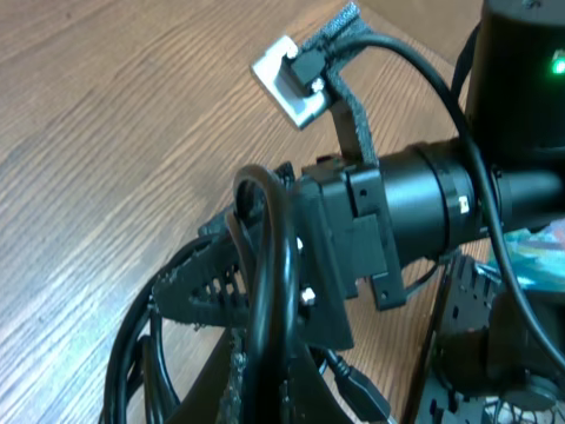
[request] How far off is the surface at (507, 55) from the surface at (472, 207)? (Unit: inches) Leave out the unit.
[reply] 2.6
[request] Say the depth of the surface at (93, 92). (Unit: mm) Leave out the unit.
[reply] 440
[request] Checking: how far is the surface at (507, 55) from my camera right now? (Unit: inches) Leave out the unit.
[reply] 5.8
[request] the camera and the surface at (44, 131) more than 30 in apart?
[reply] no
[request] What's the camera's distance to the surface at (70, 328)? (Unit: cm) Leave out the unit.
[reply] 32.7
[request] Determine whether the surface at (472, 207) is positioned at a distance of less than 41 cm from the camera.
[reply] yes
